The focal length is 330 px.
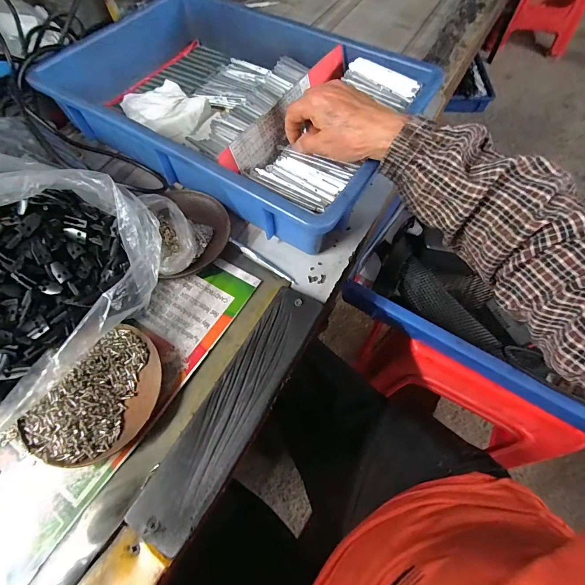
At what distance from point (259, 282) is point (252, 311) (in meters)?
0.034

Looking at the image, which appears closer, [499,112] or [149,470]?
[149,470]

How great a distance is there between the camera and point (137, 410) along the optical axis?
0.280m

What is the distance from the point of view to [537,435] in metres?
0.467

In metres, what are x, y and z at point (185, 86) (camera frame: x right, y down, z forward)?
(-0.162, -0.311, 0.493)

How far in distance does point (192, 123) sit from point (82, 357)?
0.334 metres

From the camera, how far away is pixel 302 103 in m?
0.316

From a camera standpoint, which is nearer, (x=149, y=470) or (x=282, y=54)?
(x=149, y=470)

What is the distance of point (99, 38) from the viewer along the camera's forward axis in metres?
0.441

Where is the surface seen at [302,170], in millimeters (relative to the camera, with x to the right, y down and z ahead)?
(12, -136, 365)

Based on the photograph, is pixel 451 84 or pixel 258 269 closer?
pixel 258 269

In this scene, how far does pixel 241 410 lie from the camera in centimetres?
27.9

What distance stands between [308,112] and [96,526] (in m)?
0.387

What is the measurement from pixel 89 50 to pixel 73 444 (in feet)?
1.595

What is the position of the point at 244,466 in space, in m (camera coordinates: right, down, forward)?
(-0.120, 0.441, 0.838)

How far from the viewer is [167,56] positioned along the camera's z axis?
0.529 m

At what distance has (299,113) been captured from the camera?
32.7 centimetres

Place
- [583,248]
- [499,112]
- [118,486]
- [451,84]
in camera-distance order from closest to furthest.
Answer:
[583,248] < [118,486] < [451,84] < [499,112]

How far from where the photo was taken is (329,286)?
344mm

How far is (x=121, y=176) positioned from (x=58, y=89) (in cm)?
11.1

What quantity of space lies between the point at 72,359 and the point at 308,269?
23.1cm

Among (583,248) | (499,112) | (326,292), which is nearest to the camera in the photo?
(583,248)

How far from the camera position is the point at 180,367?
0.302 metres
